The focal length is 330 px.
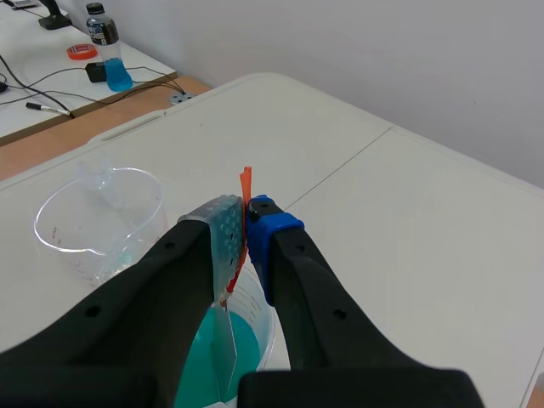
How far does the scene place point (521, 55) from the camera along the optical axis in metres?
0.463

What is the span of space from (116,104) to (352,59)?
661 mm

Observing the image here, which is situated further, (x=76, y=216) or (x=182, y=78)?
(x=182, y=78)

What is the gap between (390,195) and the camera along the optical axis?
406mm

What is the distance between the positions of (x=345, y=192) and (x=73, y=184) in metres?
0.288

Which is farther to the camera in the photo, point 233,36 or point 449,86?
point 233,36

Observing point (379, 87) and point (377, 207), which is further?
point (379, 87)

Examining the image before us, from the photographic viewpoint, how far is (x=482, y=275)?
0.336m

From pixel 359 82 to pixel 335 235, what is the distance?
1.361 feet

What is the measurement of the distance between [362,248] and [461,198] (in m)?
0.156

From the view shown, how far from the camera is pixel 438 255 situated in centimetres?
35.1

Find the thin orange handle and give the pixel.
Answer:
(245, 188)

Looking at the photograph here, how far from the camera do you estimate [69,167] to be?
42.2 centimetres

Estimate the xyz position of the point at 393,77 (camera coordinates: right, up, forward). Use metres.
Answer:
(0.215, 0.227, 0.605)

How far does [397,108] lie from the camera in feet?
2.082

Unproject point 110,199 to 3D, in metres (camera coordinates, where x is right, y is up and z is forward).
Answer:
(-0.155, 0.002, 0.308)

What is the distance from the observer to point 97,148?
0.444 metres

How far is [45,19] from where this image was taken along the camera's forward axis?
4.254ft
